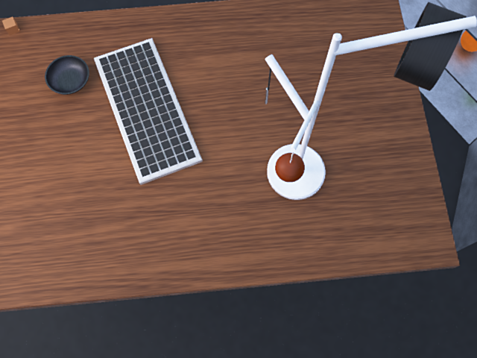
Depth estimate for the bowl at x=67, y=74, please. Use cm. Reply in plain English.
It's about 111.7 cm away.
What is the distance between the camera and the block at x=10, y=26 (cm)? Reply in plain English.
About 113.3 cm.
Which one is more distant from the lens: the spot at x=180, y=163 or the ball at x=289, y=168? Reply in plain English.
The spot at x=180, y=163, I'd say.
Estimate the distance between the camera and the keyboard at x=147, y=111. Use cm. Reply in plain English.
Roughly 107.9 cm from the viewpoint.
Give an estimate of the distance between the keyboard at x=147, y=111 and the block at x=10, y=26. Use cm. Reply in plain English.
Estimated: 35.8 cm.
